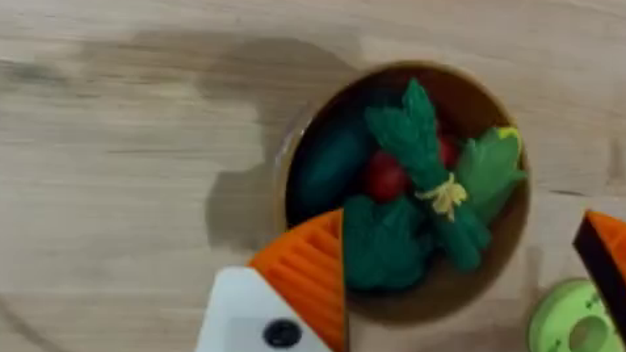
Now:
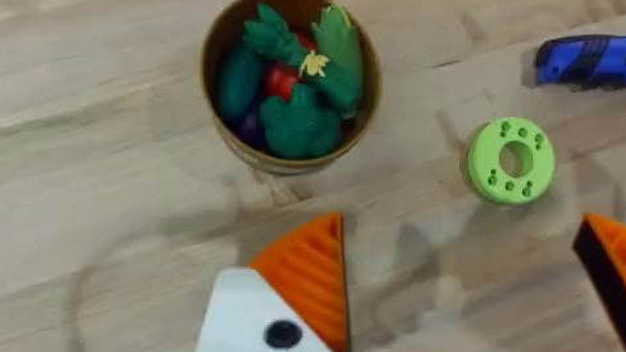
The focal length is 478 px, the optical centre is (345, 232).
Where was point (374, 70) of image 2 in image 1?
[510, 222]
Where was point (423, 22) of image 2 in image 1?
[566, 130]
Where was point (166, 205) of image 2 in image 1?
[156, 250]
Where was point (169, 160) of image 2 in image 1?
[185, 192]
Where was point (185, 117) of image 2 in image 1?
[229, 140]
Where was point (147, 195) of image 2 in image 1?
[137, 228]
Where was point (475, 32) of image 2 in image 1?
[616, 166]
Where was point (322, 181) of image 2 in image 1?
hidden
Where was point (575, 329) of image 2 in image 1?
out of view
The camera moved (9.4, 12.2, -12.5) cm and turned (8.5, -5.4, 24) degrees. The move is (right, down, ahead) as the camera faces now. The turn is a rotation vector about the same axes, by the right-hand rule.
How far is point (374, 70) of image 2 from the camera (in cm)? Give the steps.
Match in image 1: (510, 222)
Lens distortion: small
With the camera's turn undone = (510, 222) rotated by (-8.5, 5.4, -24) degrees = (556, 214)
Shift in x = 556 − 374 = 182 px
Pixels from centre = 556 − 345 = 211 px
Depth = (focal length × move right − pixels from centre × move ahead) ÷ shift = (478 × 9.4 − 211 × (-12.5)) ÷ 182 = (4493.2 − (-2637.5)) ÷ 182 = 7130.7 ÷ 182 = 39.2 cm
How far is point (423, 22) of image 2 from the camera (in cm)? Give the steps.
Match in image 1: (566, 130)
Lens distortion: small
With the camera's turn undone = (566, 130) rotated by (-8.5, 5.4, -24) degrees = (565, 107)
Shift in x = 565 − 423 = 142 px
Pixels from centre = 565 − 345 = 220 px
Depth = (focal length × move right − pixels from centre × move ahead) ÷ shift = (478 × 9.4 − 220 × (-12.5)) ÷ 142 = (4493.2 − (-2750)) ÷ 142 = 7243.2 ÷ 142 = 51.0 cm
